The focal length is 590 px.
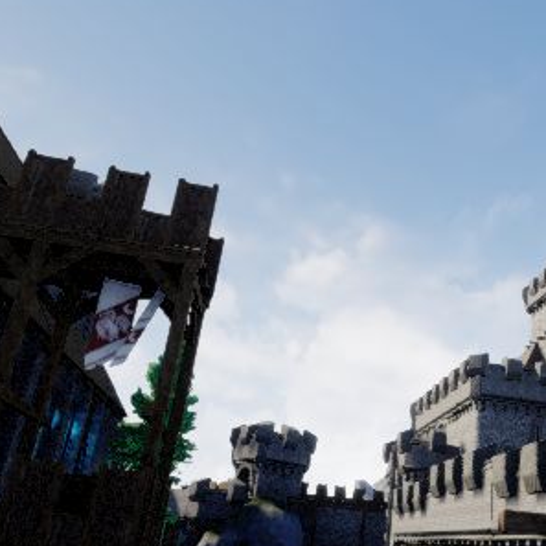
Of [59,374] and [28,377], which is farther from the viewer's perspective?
[59,374]

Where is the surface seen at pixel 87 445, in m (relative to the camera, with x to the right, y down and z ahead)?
(-9.95, 9.68, 33.84)

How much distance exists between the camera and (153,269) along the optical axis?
16.7 m

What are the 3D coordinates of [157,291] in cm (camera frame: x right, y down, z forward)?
(-339, 66, 1888)

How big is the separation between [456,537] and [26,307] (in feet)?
79.2

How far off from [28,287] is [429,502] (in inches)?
1107

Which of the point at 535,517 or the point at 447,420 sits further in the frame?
the point at 447,420

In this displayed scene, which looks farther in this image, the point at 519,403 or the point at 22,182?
the point at 519,403

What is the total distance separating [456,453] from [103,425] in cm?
3012

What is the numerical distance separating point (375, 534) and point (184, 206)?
49.7 metres

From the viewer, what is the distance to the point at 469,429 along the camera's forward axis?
158 feet

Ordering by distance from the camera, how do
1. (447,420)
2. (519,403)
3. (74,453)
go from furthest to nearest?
(447,420) → (519,403) → (74,453)

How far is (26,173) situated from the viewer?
1759cm

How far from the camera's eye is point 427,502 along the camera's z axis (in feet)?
115

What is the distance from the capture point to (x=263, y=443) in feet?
183

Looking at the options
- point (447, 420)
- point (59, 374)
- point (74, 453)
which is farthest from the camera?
point (447, 420)

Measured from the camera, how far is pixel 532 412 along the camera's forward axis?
1848 inches

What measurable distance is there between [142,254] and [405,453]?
42.0 meters

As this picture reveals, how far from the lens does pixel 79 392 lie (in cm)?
3177

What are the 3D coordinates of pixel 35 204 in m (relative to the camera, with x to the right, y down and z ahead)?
(-6.12, -1.69, 17.27)

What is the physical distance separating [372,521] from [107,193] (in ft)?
164

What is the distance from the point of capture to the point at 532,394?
4722cm

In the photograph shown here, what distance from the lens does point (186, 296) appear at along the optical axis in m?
16.3
